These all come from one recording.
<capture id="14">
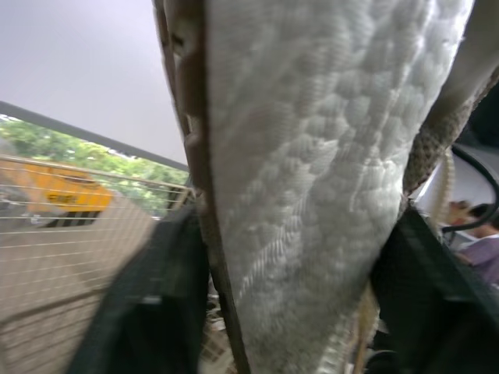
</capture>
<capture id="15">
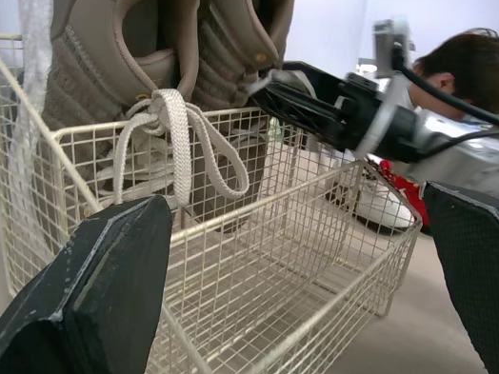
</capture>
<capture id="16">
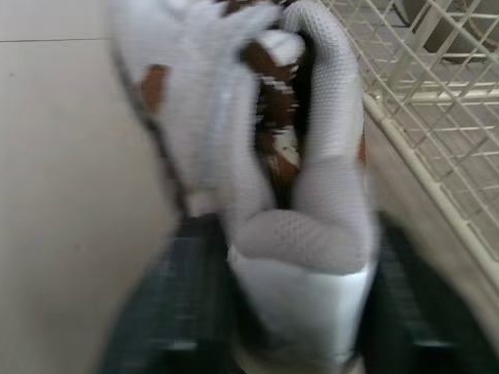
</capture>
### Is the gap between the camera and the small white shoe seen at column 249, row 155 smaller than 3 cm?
no

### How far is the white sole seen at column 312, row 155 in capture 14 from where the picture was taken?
around 6 cm

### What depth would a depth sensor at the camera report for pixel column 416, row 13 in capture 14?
around 6 cm

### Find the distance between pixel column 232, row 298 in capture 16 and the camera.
around 7 cm

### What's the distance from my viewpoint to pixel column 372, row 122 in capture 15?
around 27 cm

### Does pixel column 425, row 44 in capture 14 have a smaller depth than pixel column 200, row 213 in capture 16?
yes

